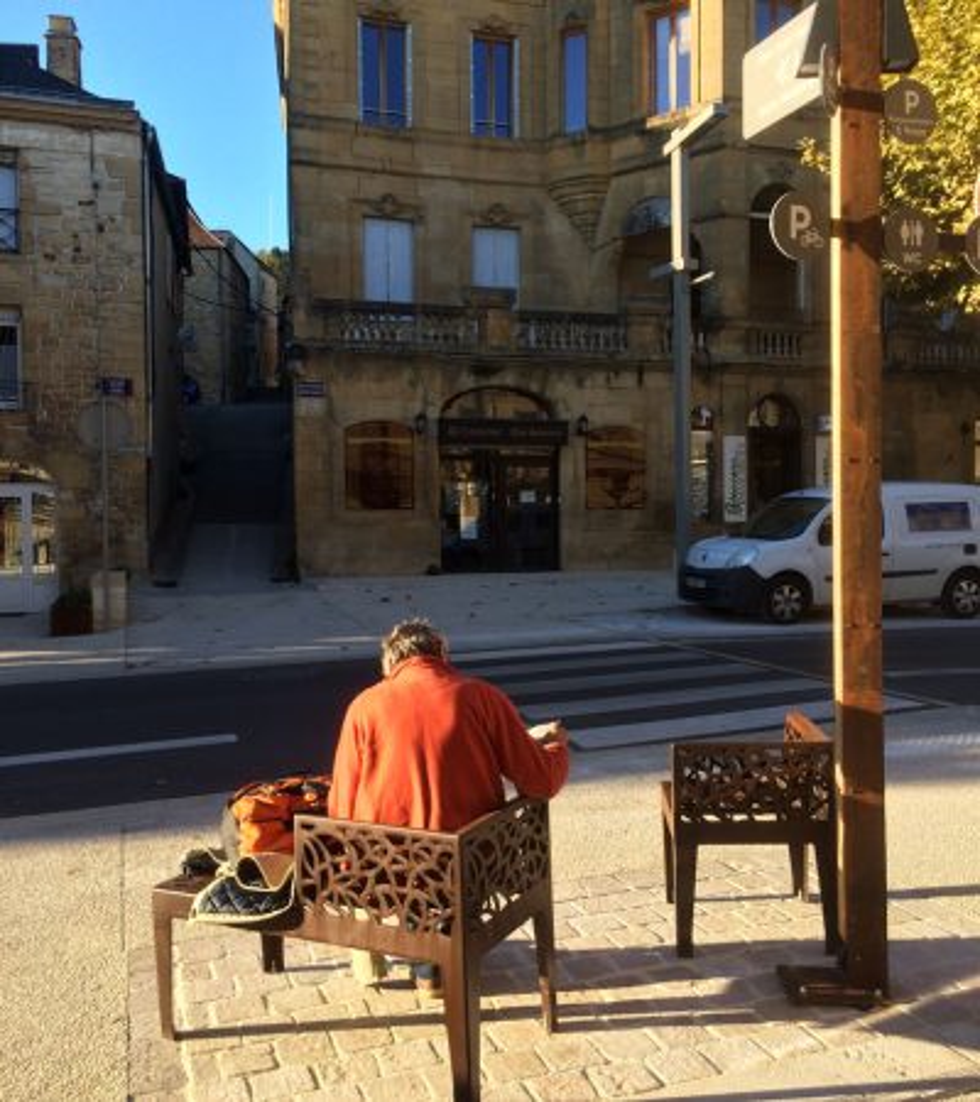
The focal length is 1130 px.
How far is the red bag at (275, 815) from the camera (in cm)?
365.0
